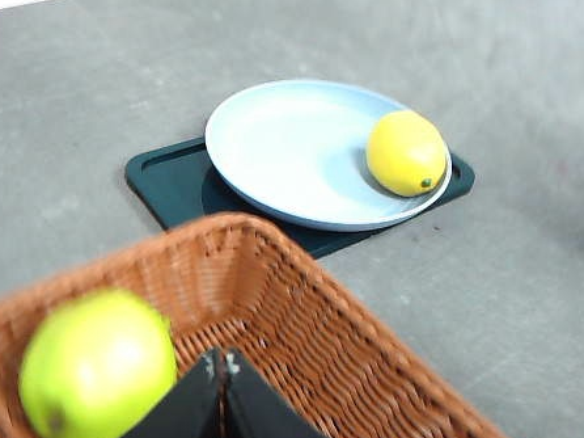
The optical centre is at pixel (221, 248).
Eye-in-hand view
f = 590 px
(1) Hey, could you tell me where the green apple sits relative to the gripper camera? Give me x, y, z in inches, with the axes defined as x forward, y right, z down.
Solution: [10.7, -2.2, 2.1]
(2) Could you estimate the x, y, z coordinates of the lemon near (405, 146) relative to the camera? I'd like them in inches, and the axes are x forward, y right, z down.
Solution: [18.0, 5.5, -3.1]
